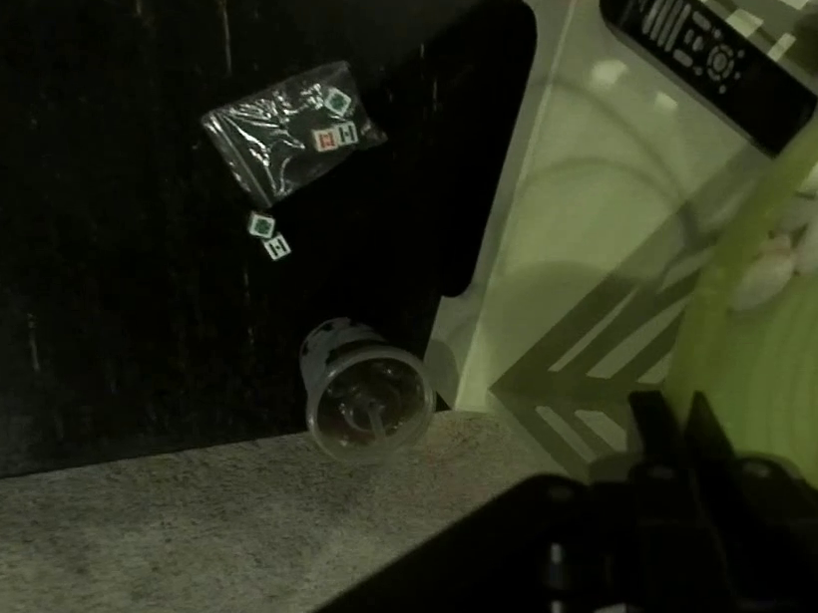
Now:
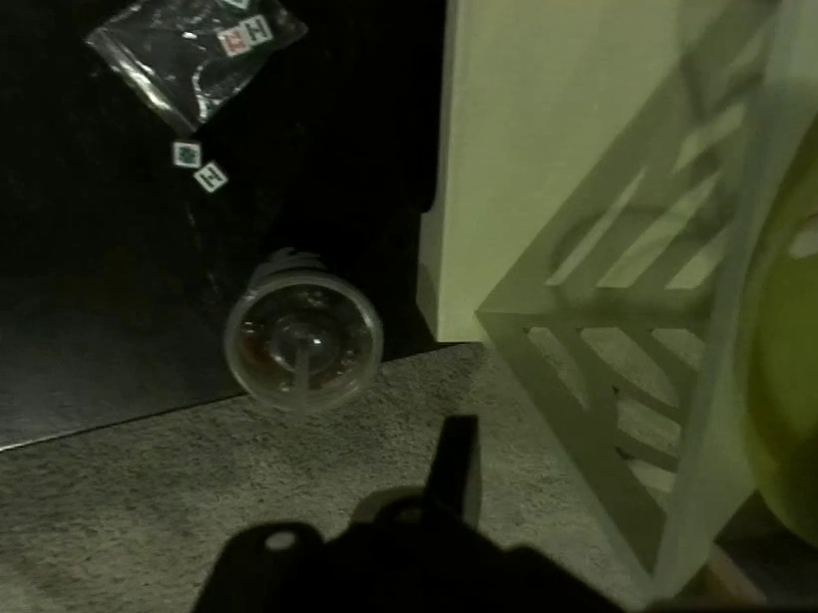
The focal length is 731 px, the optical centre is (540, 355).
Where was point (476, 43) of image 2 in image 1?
[533, 176]
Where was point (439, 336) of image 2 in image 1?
[455, 405]
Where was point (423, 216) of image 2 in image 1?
[444, 300]
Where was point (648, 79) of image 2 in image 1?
[652, 220]
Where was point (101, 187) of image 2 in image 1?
[175, 243]
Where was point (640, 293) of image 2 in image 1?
[619, 384]
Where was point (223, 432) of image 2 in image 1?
[146, 468]
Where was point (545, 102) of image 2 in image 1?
[574, 227]
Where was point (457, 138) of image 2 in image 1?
[504, 246]
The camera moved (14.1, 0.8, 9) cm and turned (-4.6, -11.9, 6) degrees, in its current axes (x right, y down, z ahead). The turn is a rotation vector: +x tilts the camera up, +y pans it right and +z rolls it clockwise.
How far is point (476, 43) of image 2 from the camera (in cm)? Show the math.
Match in image 1: (533, 176)
Lens distortion: small
Without the rotation = (533, 176) rotated by (4.6, 11.9, -6) degrees = (665, 102)
Disparity in x = 665 - 476 = 189 px
Pixels from centre = 665 - 540 = 125 px
Depth = (focal length * move right - pixels from centre * move ahead) / disparity = (731 * 14.1 - 125 * 9) / 189 = (10307.1 - 1125) / 189 = 9182.1 / 189 = 48.6 cm
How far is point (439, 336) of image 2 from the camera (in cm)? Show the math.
Match in image 1: (455, 405)
Lens distortion: small
Without the rotation = (455, 405) rotated by (4.6, 11.9, -6) degrees = (610, 347)
Disparity in x = 610 - 439 = 171 px
Pixels from centre = 610 - 540 = 70 px
Depth = (focal length * move right - pixels from centre * move ahead) / disparity = (731 * 14.1 - 70 * 9) / 171 = (10307.1 - 630) / 171 = 9677.1 / 171 = 56.6 cm
